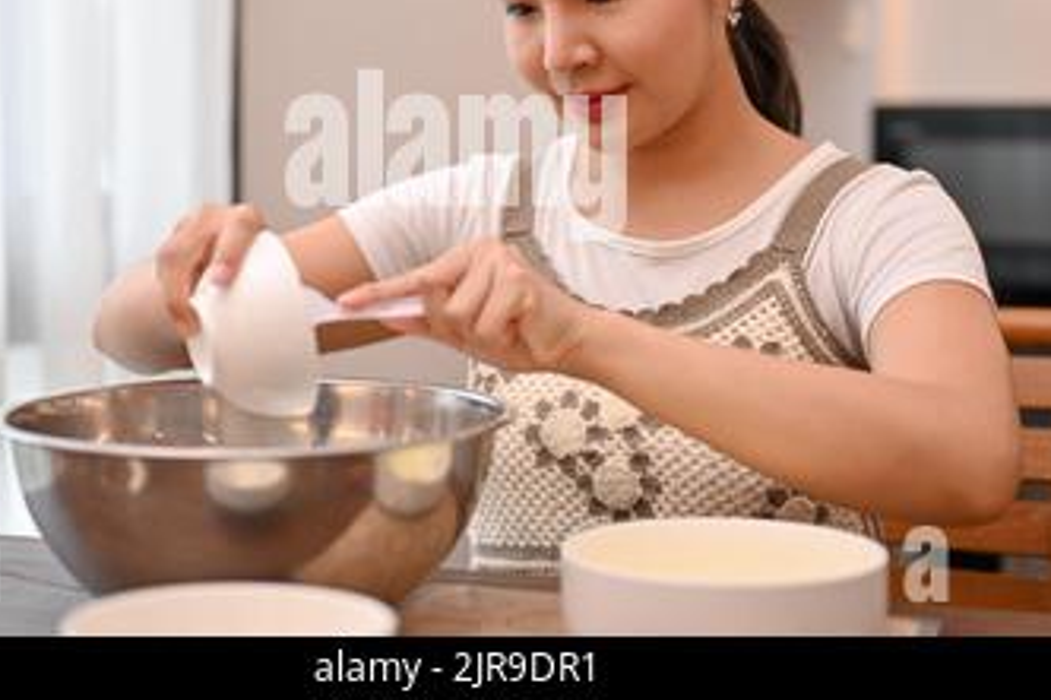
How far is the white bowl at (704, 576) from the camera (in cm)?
72.6
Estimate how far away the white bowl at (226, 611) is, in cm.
74.4
